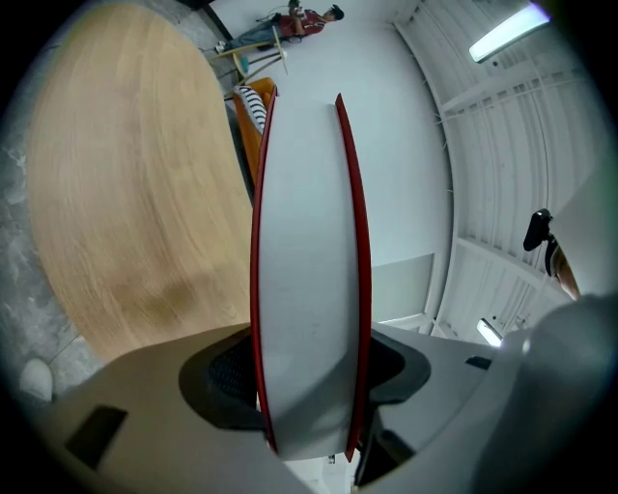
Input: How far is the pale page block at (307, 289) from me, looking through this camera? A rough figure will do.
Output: About 3in.
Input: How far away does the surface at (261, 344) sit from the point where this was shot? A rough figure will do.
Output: Estimated at 3in.
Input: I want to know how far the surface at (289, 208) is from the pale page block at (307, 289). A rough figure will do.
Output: Straight line: 2in.
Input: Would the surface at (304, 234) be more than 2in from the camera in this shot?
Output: Yes
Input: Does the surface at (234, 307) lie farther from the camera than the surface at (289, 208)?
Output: Yes
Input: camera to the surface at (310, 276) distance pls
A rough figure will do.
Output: Roughly 3in.
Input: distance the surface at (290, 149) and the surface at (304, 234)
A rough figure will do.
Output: Estimated: 2in.
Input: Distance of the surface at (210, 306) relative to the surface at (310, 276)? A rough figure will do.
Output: Close to 11in.
